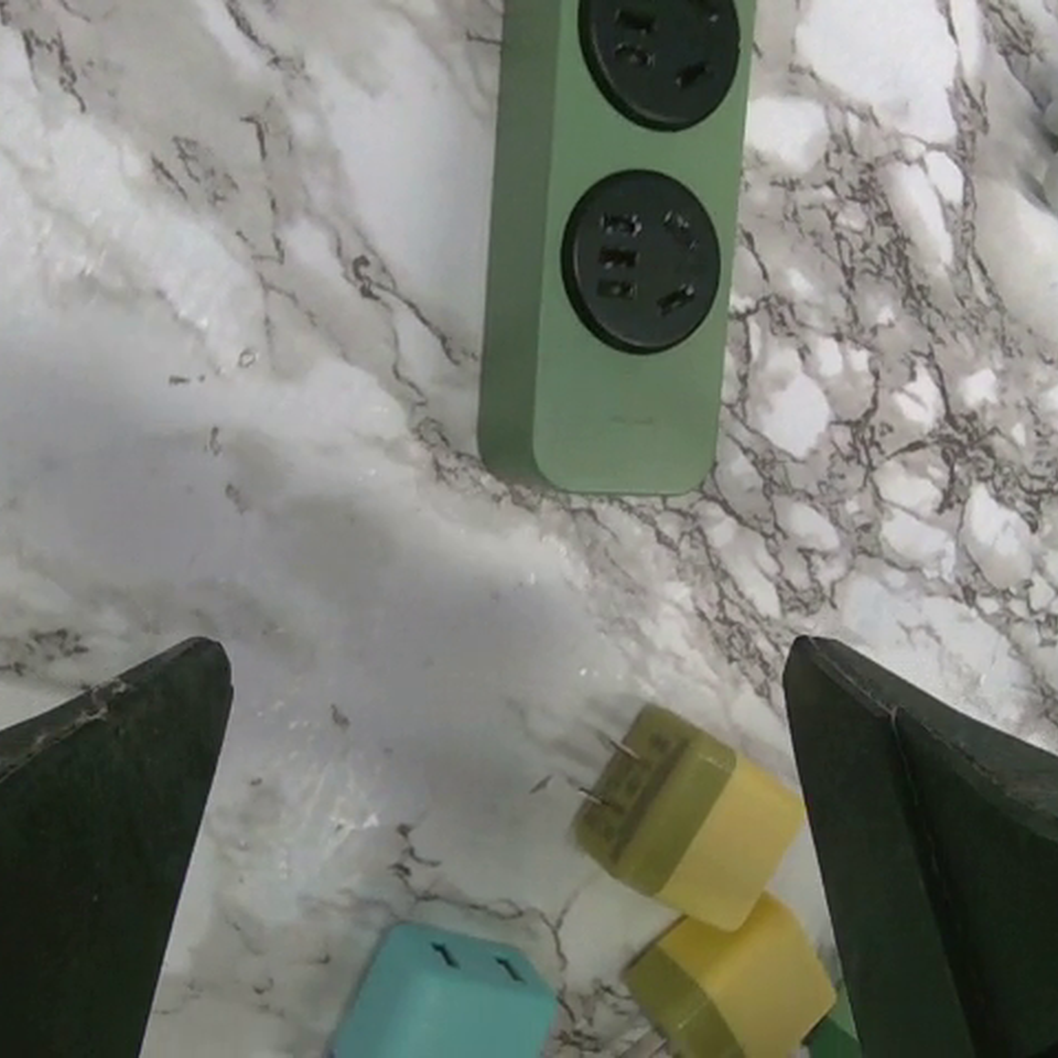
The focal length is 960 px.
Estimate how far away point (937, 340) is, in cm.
27.3
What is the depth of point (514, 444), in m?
0.200
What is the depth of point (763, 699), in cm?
26.6
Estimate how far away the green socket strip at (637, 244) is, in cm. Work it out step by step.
Actual span ≈ 5.1 cm
Edge pixels: (492, 235), (732, 251)
Span in pixels = √((732 - 492)² + (251 - 235)²) = 241 px
Depth = focal length × actual span / span in pixels = 960 × 5.1 / 241 = 20.3 cm
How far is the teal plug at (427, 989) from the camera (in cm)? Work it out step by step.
Actual span ≈ 4.4 cm
Edge pixels: (360, 989), (549, 989)
Span in pixels = 549 - 360 = 189 px
Depth = focal length × actual span / span in pixels = 960 × 4.4 / 189 = 22.3 cm
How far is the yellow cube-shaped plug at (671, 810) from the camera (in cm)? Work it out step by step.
Actual span ≈ 5.0 cm
Edge pixels: (604, 770), (774, 872)
Span in pixels = √((774 - 604)² + (872 - 770)²) = 198 px
Depth = focal length × actual span / span in pixels = 960 × 5.0 / 198 = 24.2 cm
